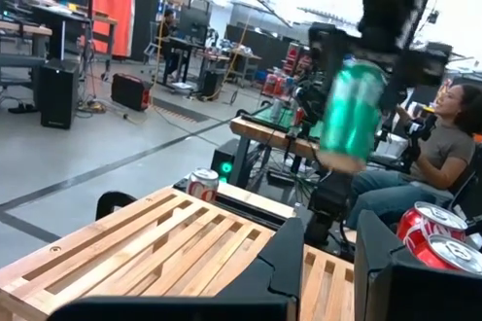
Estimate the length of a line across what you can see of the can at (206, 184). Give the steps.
Real size ≈ 6.3 cm
Edges: (188, 181), (218, 187)
Size in the image = √((218 − 188)² + (187 − 181)²) = 31 px
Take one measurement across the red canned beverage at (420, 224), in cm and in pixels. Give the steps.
Real size ≈ 6.5 cm
Edges: (397, 229), (458, 217)
Size in the image = √((458 − 397)² + (229 − 217)²) = 62 px
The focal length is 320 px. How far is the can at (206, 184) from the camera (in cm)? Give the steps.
Depth = focal length × real size ÷ size in the image = 320 × 6.3 ÷ 31 = 65.0 cm
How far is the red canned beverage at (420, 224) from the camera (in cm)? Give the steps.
Depth = focal length × real size ÷ size in the image = 320 × 6.5 ÷ 62 = 33.5 cm
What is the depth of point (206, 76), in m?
5.664
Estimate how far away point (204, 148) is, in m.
3.673
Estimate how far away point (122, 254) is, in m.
0.326
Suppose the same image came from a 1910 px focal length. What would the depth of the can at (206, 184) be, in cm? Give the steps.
Depth = focal length × real size ÷ size in the image = 1910 × 6.3 ÷ 31 = 388.2 cm
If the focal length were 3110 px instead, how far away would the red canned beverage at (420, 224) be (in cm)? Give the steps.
Depth = focal length × real size ÷ size in the image = 3110 × 6.5 ÷ 62 = 326.0 cm
